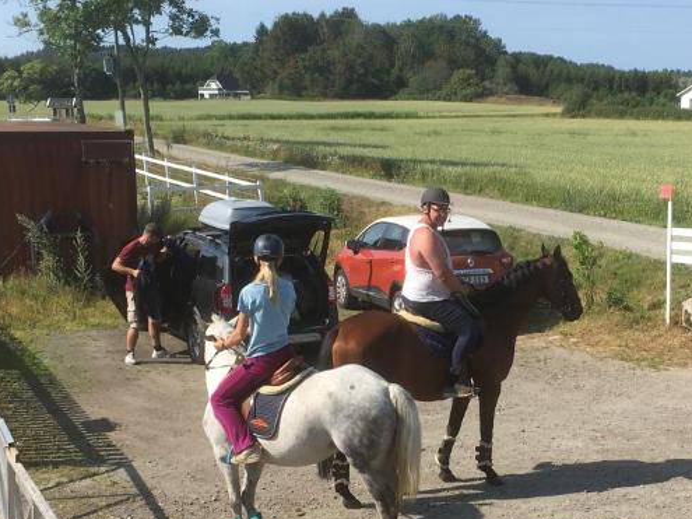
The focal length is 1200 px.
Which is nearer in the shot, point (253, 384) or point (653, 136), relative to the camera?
point (253, 384)

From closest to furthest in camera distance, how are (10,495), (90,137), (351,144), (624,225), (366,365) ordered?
(10,495) < (366,365) < (90,137) < (624,225) < (351,144)

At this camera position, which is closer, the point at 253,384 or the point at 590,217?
the point at 253,384

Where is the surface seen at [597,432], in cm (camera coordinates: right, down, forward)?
(263, 181, 1228)

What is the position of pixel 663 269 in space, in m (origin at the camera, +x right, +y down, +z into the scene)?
(5.36, 0.16, 19.97)

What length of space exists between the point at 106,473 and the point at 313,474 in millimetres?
1942

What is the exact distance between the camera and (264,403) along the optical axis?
8233mm

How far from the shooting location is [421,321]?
33.2 ft

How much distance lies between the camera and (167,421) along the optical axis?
1314cm

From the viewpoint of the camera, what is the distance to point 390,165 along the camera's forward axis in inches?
1717

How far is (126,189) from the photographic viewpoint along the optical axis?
2108cm

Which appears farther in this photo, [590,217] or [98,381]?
[590,217]

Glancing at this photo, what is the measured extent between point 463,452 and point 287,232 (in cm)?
495

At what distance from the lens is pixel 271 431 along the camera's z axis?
26.9 feet

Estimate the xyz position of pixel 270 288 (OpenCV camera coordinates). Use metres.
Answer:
(-0.51, 0.20, 8.19)

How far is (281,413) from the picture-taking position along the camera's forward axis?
8.19 metres

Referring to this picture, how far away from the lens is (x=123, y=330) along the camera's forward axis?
18206mm

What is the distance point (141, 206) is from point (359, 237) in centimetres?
863

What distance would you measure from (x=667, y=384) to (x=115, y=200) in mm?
10507

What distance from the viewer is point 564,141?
219 feet

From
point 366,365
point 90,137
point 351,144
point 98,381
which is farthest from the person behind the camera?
point 351,144

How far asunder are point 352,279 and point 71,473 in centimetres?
891

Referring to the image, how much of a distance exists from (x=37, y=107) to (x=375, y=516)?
238 feet
